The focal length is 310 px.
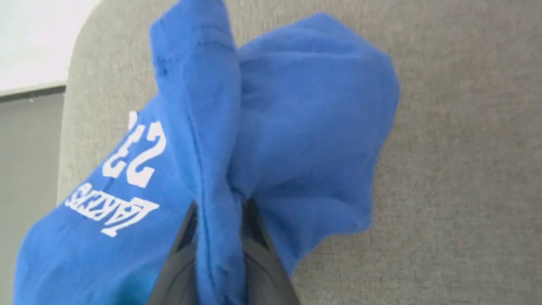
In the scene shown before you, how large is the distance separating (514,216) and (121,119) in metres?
0.24

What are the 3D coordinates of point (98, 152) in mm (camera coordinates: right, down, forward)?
(-131, 0, 218)

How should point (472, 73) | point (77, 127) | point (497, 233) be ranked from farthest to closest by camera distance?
point (77, 127) → point (472, 73) → point (497, 233)

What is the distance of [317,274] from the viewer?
166 mm

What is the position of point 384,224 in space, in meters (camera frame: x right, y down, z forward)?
(0.057, 0.037, 0.163)

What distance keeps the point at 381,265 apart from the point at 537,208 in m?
0.07

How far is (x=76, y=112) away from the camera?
23.6cm

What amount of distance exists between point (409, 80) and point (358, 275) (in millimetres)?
109

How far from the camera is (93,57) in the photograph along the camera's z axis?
0.801ft

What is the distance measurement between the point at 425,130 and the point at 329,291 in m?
0.10

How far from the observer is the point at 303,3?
0.21m

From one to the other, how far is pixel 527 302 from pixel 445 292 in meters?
0.03

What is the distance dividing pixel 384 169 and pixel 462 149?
0.124 ft

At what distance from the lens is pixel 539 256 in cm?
14.5

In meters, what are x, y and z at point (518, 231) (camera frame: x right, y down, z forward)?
(0.113, 0.037, 0.149)

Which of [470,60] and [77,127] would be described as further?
[77,127]

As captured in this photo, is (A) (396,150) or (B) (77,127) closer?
(A) (396,150)

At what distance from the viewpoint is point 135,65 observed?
0.740 ft

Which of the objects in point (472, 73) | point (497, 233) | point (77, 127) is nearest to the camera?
point (497, 233)

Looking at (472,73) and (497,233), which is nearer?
(497,233)

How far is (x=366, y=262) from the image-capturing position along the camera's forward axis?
16.1 cm

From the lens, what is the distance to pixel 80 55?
255mm

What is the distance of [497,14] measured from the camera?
0.582ft
